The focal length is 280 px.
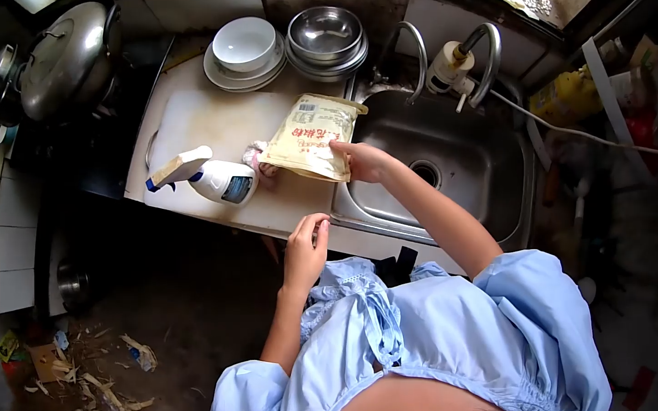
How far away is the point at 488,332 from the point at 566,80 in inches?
23.10

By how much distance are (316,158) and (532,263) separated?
36.9cm

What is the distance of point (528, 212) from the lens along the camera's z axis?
578 mm

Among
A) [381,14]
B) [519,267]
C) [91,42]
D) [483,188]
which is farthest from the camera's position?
[483,188]

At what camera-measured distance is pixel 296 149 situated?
485 millimetres

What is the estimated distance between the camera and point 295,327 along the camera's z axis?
1.207ft

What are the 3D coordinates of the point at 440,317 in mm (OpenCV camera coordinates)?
(99, 98, 219)

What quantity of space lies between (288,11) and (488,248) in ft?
2.064

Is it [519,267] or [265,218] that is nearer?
[519,267]

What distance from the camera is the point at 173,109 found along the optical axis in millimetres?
587

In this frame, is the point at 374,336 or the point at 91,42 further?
the point at 91,42

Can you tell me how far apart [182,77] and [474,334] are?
30.84 inches

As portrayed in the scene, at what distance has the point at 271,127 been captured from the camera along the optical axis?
57.2 centimetres

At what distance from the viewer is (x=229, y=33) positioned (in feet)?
1.662

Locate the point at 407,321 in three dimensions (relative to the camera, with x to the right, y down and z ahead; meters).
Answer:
(0.076, 0.110, 0.246)

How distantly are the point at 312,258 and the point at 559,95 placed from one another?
641mm

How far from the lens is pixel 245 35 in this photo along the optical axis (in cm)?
53.1

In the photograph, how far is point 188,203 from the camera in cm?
56.4

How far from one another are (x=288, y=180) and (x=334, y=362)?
0.409m

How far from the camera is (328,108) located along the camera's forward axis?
52.6 centimetres

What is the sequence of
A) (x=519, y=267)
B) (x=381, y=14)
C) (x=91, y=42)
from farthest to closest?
(x=381, y=14), (x=91, y=42), (x=519, y=267)

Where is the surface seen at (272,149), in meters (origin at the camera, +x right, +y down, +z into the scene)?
(-0.102, -0.102, 0.494)
